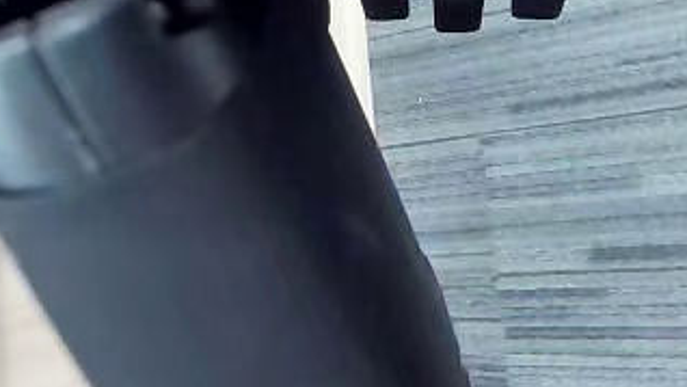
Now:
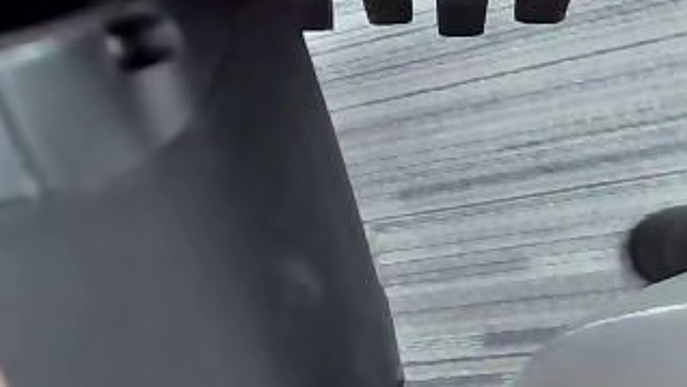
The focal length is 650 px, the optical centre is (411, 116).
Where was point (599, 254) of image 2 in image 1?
out of view
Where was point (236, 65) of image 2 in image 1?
on the gripper
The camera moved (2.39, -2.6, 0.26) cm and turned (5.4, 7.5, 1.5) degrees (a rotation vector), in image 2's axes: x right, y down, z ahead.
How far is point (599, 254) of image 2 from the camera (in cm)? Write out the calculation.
Match in image 1: out of view, so can't triangulate
Estimated depth ≈ 57.3 cm
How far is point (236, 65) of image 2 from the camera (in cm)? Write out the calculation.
Match in image 1: it moves with the camera, so can't triangulate
Estimated depth ≈ 5.6 cm
